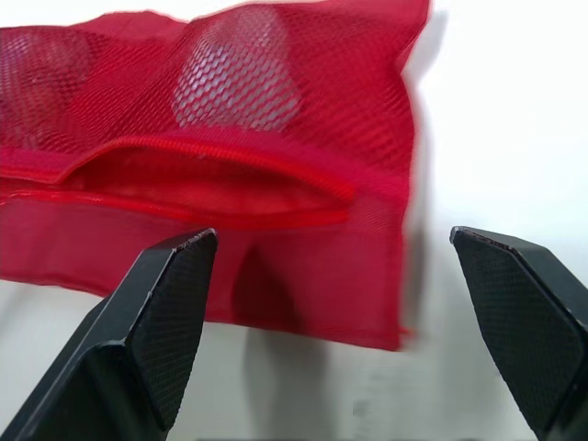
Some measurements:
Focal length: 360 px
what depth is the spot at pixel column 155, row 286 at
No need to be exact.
6 centimetres.
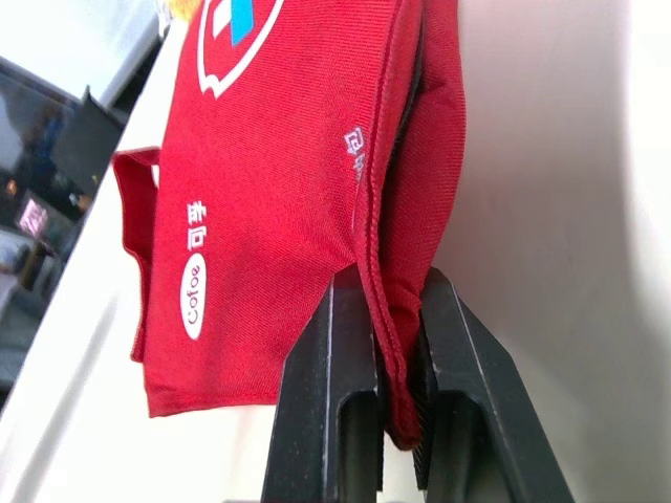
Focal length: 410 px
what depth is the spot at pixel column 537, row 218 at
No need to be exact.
11 centimetres.
